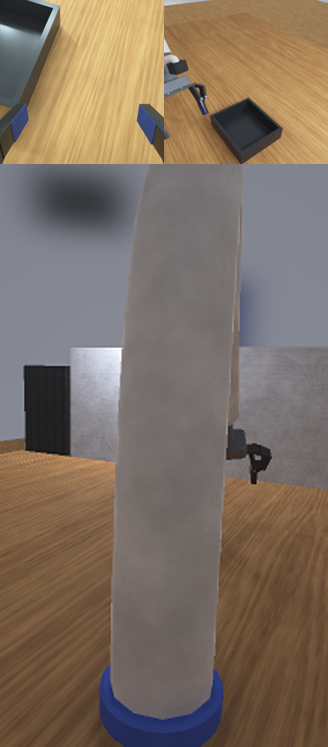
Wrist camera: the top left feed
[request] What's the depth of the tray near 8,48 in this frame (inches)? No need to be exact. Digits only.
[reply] 8
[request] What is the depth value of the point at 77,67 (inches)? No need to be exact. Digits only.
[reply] 8
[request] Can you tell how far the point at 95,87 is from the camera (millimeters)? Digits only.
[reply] 202
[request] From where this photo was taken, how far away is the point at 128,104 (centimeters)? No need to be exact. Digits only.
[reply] 20
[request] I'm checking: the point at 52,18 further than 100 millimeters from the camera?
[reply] yep
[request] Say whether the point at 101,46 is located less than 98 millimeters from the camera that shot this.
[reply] nope
